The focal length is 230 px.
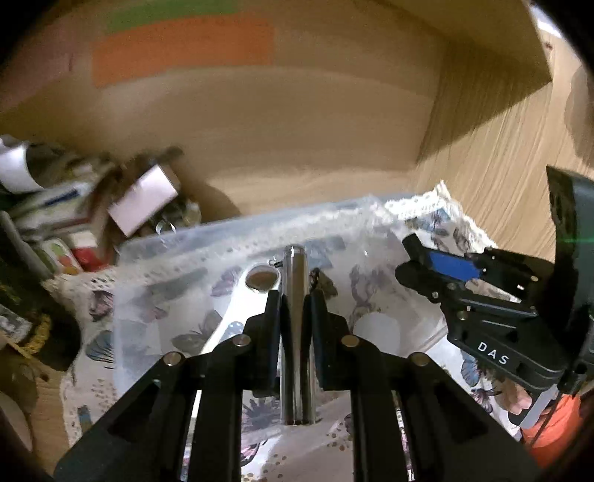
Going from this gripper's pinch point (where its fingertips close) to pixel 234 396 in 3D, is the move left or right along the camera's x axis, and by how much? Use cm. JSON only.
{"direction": "left", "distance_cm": 1.7}

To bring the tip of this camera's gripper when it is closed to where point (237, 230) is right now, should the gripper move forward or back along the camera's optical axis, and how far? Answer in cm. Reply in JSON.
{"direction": "forward", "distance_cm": 6.5}

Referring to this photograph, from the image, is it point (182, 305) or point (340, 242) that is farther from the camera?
point (340, 242)

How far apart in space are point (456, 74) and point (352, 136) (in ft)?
0.819

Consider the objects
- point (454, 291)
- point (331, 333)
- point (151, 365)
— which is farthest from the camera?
point (151, 365)

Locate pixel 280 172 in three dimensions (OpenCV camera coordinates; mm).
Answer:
(-23, -95, 313)

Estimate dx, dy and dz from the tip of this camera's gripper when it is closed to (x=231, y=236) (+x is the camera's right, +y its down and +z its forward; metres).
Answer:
(-0.060, -0.037, 0.073)

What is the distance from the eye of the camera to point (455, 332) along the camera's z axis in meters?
0.093

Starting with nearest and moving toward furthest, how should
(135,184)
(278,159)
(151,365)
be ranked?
(151,365) < (135,184) < (278,159)

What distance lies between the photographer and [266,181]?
0.313 meters

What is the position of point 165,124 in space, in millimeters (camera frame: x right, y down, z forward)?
(-148, -129, 201)

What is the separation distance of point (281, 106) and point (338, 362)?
0.275m

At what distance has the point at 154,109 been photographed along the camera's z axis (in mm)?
184

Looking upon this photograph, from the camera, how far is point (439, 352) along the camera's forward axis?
0.183 m

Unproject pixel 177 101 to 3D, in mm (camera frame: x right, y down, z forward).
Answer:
(-130, -151, 190)

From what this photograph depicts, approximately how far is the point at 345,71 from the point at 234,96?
0.151 meters

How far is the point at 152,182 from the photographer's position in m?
0.177

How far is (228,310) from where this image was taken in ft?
0.575

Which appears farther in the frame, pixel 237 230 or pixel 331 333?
pixel 237 230

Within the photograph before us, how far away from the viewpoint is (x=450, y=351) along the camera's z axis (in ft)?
0.603

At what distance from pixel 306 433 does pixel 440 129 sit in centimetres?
48.3

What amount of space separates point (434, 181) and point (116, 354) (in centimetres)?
53.6

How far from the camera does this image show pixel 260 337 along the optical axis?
0.260ft

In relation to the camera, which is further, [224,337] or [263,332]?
[224,337]

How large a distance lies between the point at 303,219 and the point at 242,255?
0.298 ft

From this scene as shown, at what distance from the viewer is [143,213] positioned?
0.601ft

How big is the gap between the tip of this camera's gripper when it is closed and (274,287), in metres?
0.055
